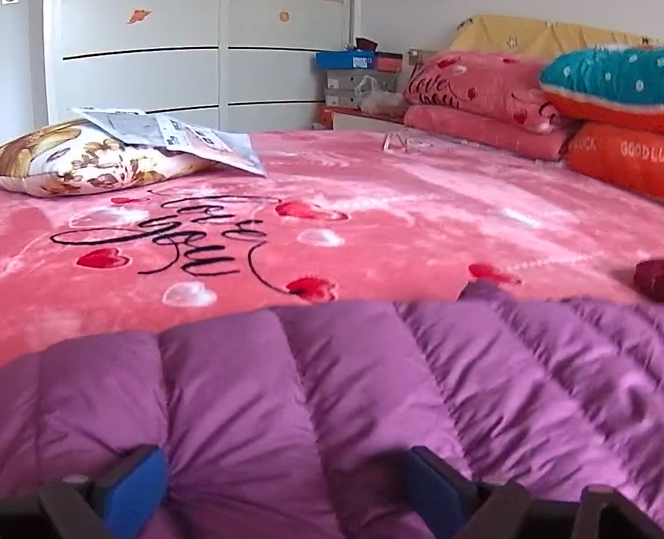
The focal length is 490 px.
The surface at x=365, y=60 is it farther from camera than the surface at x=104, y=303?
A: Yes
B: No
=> A
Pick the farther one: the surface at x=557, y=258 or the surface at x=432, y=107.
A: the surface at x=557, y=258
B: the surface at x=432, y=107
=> B
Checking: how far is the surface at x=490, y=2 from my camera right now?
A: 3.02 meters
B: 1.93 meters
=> B
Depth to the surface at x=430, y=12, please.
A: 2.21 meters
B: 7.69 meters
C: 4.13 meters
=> A
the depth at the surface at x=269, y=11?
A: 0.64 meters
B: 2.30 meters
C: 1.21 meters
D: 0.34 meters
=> B
